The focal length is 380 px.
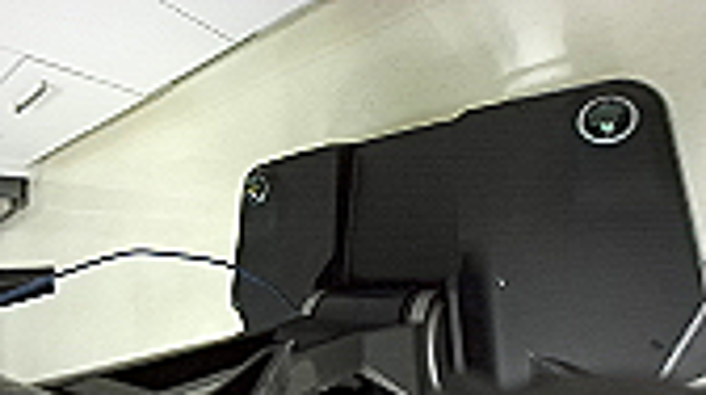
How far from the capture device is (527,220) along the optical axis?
0.439 meters

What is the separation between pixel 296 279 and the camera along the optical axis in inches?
24.14

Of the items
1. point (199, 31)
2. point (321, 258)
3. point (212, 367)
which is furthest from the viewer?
point (199, 31)

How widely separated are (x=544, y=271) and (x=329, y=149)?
1.215ft

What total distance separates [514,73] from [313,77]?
505 millimetres

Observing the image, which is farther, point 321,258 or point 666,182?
point 321,258

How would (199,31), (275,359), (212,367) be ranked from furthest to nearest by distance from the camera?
(199,31) → (212,367) → (275,359)

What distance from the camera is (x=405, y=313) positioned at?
0.403m

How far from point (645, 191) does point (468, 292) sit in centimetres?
20.9

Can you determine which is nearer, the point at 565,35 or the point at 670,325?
the point at 670,325

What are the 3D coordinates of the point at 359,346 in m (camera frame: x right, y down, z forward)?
(0.006, 0.131, 0.332)

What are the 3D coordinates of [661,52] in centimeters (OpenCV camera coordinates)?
(50.5, -23.6, 61.8)

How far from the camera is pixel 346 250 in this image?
601mm

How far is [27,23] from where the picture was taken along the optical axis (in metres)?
0.897

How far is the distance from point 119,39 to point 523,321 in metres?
1.104

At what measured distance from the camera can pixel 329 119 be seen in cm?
96.3

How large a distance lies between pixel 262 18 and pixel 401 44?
351 mm

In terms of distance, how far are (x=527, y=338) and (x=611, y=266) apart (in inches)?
4.50

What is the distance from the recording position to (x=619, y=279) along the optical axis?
1.273ft

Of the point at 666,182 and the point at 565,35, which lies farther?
the point at 565,35

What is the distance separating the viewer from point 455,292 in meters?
0.420

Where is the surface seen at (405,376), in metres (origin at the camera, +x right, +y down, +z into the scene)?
(0.052, 0.174, 0.368)

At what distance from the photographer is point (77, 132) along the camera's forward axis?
1537 millimetres
